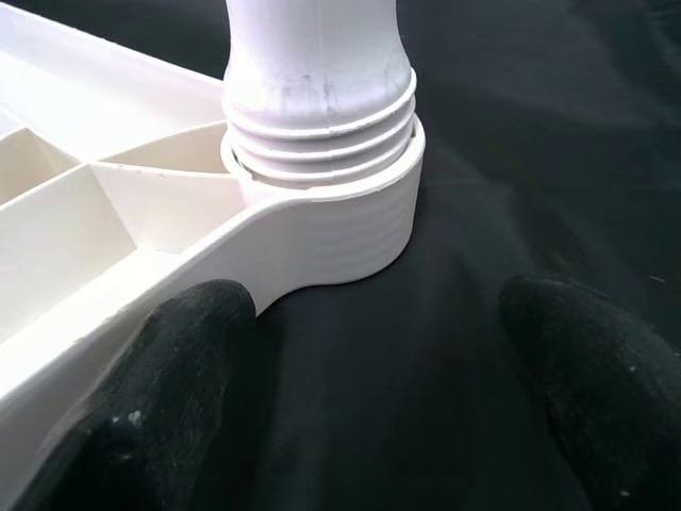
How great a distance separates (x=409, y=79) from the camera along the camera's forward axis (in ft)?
0.34

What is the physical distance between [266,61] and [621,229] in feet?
0.40

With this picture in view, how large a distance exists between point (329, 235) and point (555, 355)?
5.9 centimetres

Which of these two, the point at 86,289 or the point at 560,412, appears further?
the point at 86,289

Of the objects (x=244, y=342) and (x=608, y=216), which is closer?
(x=244, y=342)

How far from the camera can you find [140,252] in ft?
0.49

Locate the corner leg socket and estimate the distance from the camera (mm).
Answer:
(341, 214), 107 mm

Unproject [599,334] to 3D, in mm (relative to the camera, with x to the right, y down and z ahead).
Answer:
(42, 14, 69)

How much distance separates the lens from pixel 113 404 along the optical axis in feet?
0.18

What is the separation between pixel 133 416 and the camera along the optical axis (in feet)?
0.18

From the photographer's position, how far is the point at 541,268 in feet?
0.42

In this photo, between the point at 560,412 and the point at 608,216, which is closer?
the point at 560,412

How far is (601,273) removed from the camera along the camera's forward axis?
127 millimetres

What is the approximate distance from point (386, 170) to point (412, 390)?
5.5cm

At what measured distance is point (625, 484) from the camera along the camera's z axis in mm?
62

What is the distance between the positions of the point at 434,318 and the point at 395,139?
2.03 inches

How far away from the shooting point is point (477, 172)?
0.16 m

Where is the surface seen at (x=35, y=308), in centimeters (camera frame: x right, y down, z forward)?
(-9.5, 1.8, 13.3)
